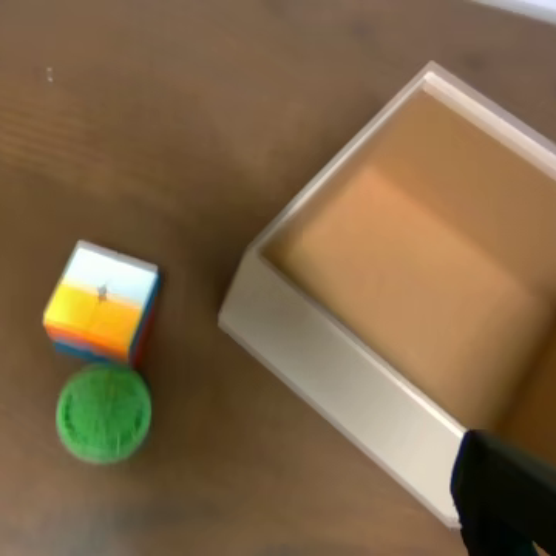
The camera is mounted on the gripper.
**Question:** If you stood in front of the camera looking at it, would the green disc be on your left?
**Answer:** no

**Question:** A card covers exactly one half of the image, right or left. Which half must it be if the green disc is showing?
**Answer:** right

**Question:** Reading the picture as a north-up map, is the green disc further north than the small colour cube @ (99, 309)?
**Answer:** no

